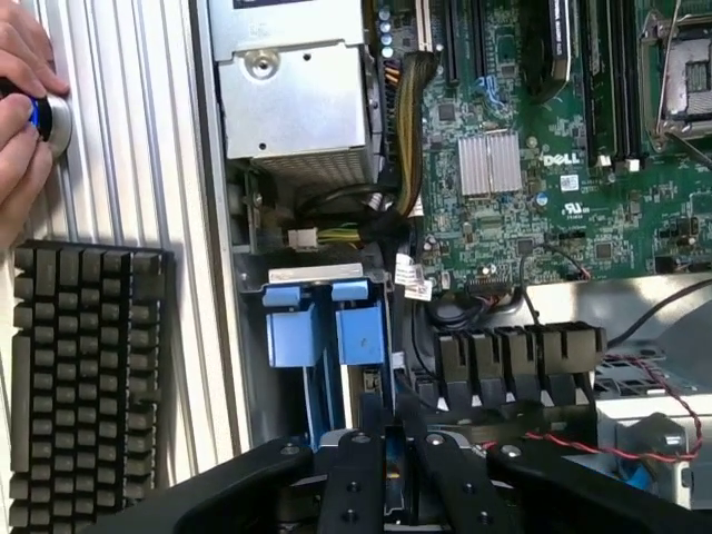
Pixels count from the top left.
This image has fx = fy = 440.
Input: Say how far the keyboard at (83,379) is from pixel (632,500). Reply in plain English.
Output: ~0.391 m
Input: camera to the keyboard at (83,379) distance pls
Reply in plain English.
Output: The depth is 0.355 m.
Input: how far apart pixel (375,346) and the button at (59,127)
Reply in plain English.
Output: Close to 0.336 m.
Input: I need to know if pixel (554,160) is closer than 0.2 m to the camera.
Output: no
